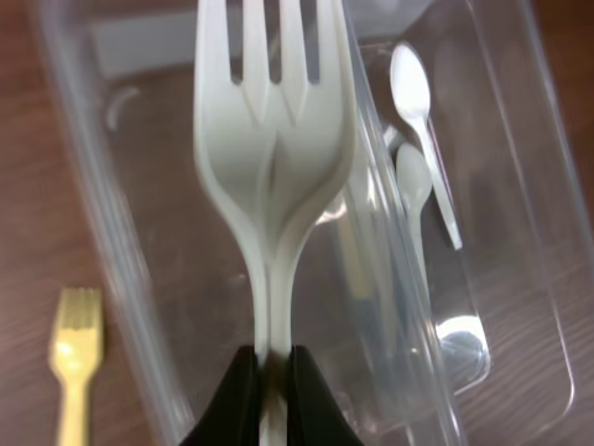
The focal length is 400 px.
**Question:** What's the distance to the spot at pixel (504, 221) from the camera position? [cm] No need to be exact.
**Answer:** It's roughly 36cm from the lens.

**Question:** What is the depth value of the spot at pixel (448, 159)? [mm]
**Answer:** Looks like 343mm.

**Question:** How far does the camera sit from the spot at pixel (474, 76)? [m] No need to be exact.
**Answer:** It's about 0.36m away.

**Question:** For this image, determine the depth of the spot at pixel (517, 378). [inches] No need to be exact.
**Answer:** 14in or so.

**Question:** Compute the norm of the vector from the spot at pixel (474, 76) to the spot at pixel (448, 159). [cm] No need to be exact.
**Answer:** Close to 8cm.

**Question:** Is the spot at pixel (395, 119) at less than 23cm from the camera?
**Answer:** no

